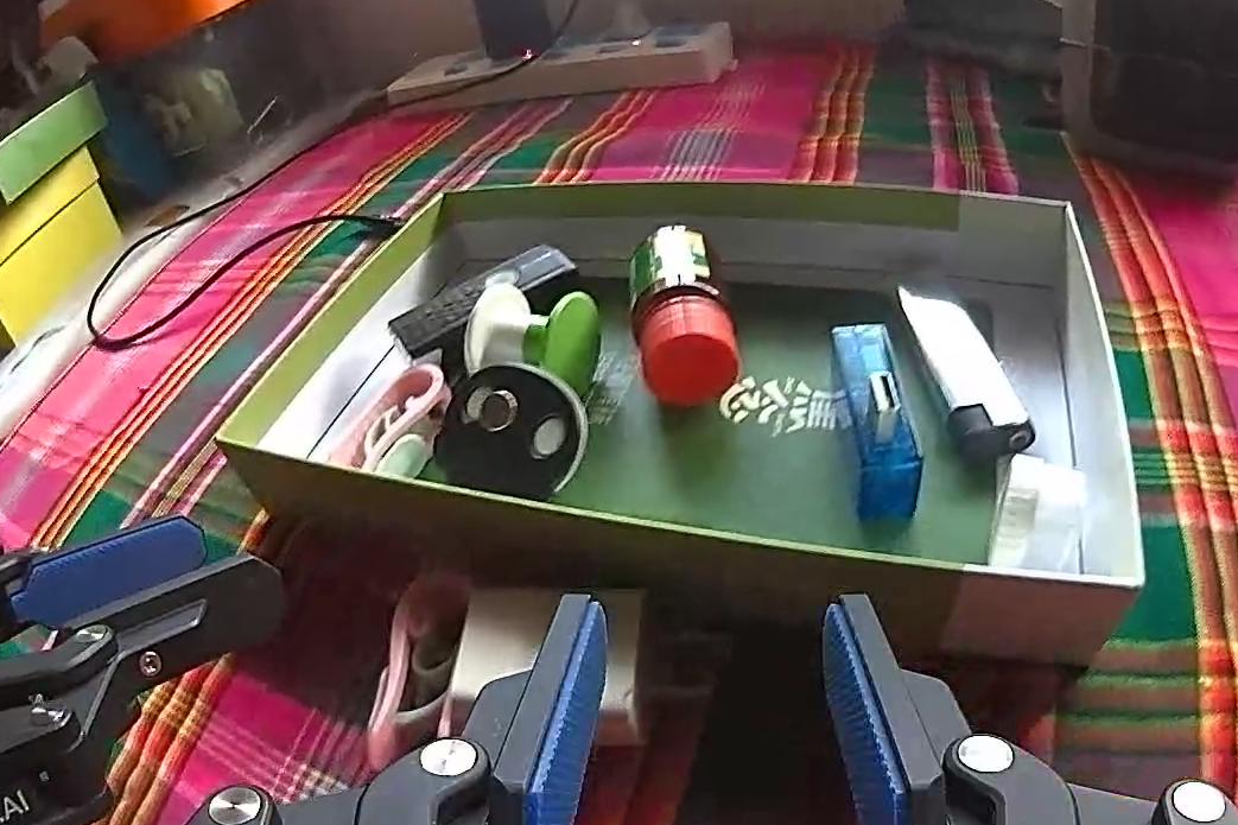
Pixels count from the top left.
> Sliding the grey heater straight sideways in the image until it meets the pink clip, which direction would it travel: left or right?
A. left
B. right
A
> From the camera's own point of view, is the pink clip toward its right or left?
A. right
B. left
B
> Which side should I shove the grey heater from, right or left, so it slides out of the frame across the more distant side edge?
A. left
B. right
B
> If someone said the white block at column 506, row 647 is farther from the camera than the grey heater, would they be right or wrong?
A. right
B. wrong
B
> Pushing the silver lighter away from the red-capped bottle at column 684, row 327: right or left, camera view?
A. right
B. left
A
